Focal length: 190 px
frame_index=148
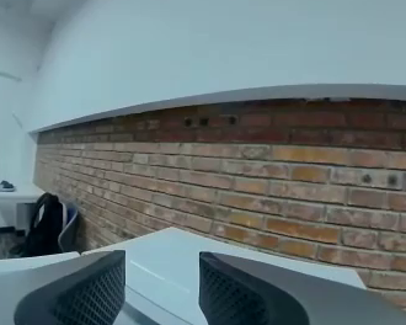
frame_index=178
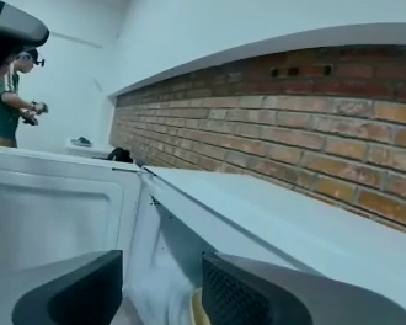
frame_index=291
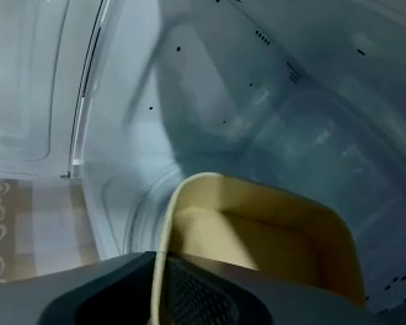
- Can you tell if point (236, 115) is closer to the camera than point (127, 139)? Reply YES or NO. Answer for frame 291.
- NO
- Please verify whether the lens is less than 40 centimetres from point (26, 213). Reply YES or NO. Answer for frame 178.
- YES
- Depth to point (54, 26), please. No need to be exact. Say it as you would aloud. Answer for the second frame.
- One hundred sixty-five centimetres
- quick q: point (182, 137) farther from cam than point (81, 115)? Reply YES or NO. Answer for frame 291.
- YES
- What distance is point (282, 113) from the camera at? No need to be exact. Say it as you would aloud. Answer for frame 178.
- Sixty-four centimetres
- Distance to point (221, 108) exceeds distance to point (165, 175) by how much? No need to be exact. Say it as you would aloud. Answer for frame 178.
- Sixty-three centimetres
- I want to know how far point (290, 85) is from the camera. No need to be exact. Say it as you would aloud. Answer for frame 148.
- Forty-nine centimetres
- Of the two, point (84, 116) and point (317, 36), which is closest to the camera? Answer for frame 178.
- Point (317, 36)
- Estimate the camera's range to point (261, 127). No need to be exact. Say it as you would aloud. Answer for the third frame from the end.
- Sixty-six centimetres
